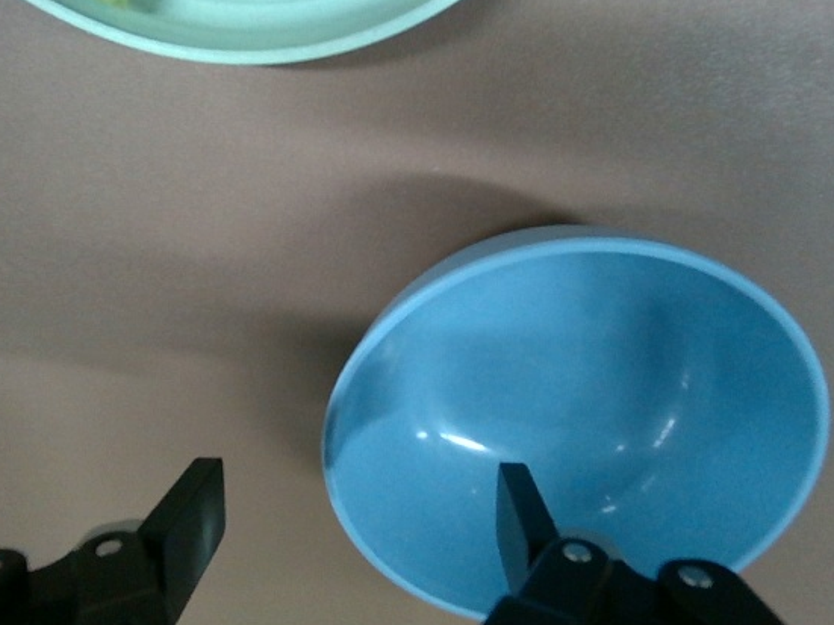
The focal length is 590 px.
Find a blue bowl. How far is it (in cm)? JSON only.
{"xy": [589, 395], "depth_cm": 21.0}
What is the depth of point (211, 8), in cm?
15.5
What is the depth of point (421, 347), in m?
0.202
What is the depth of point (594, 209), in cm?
18.7
